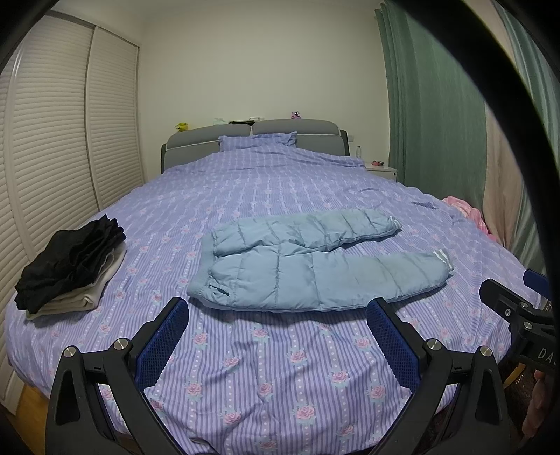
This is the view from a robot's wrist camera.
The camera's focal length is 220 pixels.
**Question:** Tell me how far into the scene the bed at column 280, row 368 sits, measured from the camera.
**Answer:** 23.6 cm

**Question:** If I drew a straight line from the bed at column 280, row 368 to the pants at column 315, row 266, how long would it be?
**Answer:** 18.2 cm

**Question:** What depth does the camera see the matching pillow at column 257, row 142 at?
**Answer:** 172.1 cm

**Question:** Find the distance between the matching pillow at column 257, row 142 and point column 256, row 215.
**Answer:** 134.0 cm

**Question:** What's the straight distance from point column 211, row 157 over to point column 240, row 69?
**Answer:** 114.7 cm

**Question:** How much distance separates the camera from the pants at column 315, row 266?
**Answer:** 36.3 cm

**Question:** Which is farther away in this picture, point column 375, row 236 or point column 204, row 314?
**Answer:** Point column 375, row 236

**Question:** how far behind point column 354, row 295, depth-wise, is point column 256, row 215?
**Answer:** 31.9 cm

